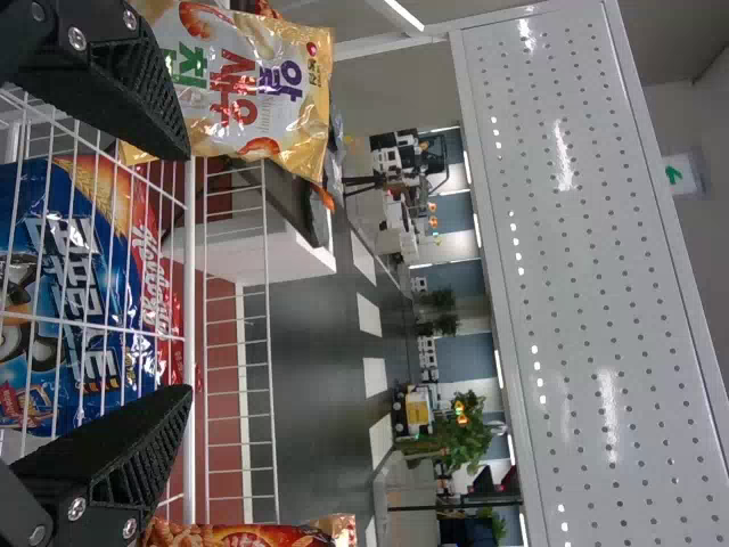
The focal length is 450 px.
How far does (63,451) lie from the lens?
0.110m

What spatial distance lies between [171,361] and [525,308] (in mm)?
390

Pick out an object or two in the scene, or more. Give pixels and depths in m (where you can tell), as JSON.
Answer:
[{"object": "orange bag", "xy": [251, 535]}, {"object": "yellow bag", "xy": [251, 91], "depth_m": 0.475}]

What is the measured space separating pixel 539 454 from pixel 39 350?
480 millimetres

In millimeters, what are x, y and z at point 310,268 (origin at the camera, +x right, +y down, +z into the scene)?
(-310, -13, 2359)

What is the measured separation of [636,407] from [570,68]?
0.361 m

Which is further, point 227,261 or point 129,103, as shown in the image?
point 227,261

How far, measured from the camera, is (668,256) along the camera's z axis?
43.3 cm

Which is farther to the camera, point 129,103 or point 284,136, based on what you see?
point 284,136

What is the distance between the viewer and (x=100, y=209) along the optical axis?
43.3 cm

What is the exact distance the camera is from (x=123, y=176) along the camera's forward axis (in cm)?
45.2

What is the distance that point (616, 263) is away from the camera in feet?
1.447

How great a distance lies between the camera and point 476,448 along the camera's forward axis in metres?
7.134

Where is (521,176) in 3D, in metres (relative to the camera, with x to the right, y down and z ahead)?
(0.161, -0.101, 0.478)

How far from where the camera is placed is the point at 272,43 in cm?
48.9

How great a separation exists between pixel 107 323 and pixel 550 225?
17.78 inches

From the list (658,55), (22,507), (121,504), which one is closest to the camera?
(22,507)

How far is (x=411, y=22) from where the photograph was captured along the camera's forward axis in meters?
0.519
